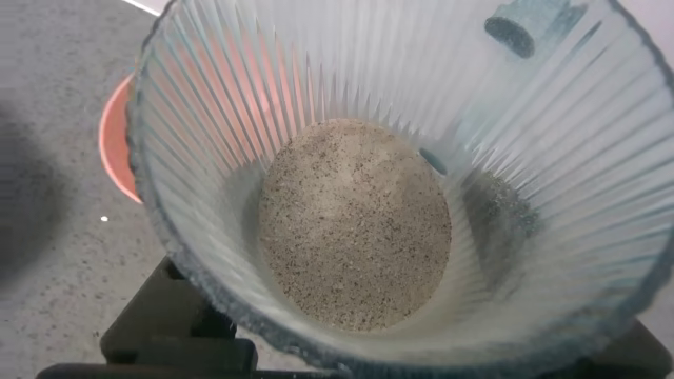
<question>Between pixel (112, 231) and pixel (20, 281), how far is it in millimeters? No need to be exact. Reply in plain English.</question>
<answer>Measured point to point, pixel (20, 281) and pixel (112, 231) are 75mm apart.</answer>
<question>Of the two, pixel (144, 319) and pixel (112, 231), which is closest to the camera? Reply in plain English.</question>
<answer>Of pixel (144, 319) and pixel (112, 231), the lower depth value goes to pixel (144, 319).</answer>
<question>Of the two, pixel (117, 177) and pixel (57, 113), which is closest to the camera? Reply in plain English.</question>
<answer>Between pixel (117, 177) and pixel (57, 113), the one more in the foreground is pixel (117, 177).</answer>
<question>So how far away from us is pixel (20, 281) in this picture in millimeters? No need to be exact. Reply in plain English.</question>
<answer>The distance between the lens and pixel (20, 281) is 276mm.</answer>
<question>Guess how far pixel (31, 80) is from the lens. I need it in millimeters. No need to be exact. Reply in plain English.</question>
<answer>Pixel (31, 80) is at a depth of 336mm.</answer>
<question>Where along the depth axis is pixel (105, 23), counting from the camera in millimeters? No need to be exact. Reply in plain English.</question>
<answer>Measured from the camera, pixel (105, 23) is 372mm away.</answer>
<question>Pixel (57, 113) and pixel (117, 177): distance in millimeters? No need to be exact. Reply in plain English.</question>
<answer>The vector from pixel (57, 113) to pixel (117, 177) has a length of 151mm.</answer>
